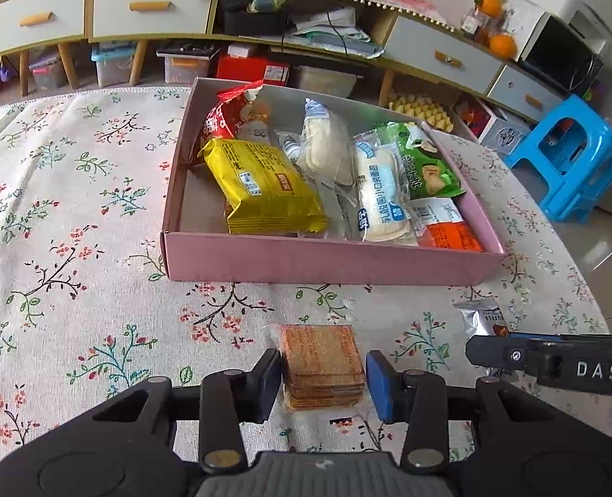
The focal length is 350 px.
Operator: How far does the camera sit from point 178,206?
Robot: 0.218 m
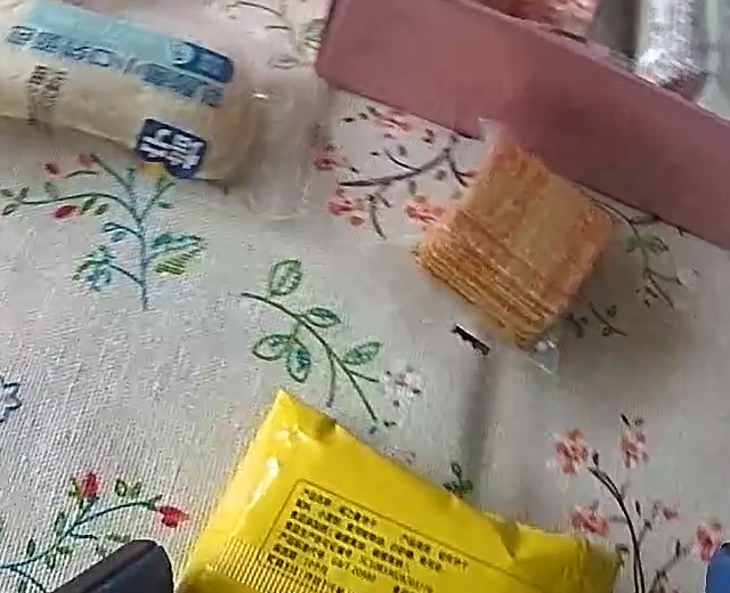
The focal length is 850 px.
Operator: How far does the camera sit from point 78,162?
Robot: 0.195 m
